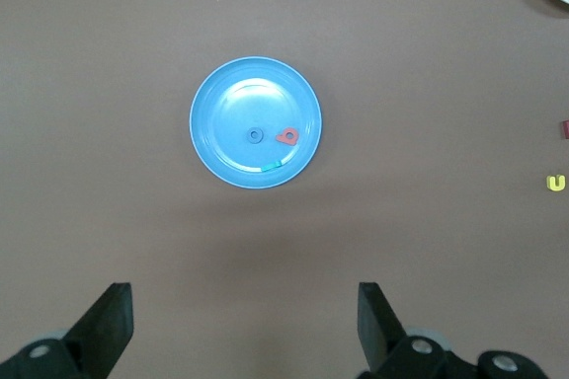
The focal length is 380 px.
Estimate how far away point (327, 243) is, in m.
0.613
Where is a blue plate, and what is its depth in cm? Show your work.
Pixel: (255, 121)
Edge pixels: (209, 76), (302, 169)
Span in pixels = sqrt((302 - 209)^2 + (169 - 76)^2) = 132 px
True span: about 19.7 cm
Distance from the camera = focal length * true span / span in pixels = 380 * 19.7 / 132 = 56.7 cm
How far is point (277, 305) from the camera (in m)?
0.626
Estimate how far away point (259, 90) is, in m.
0.587
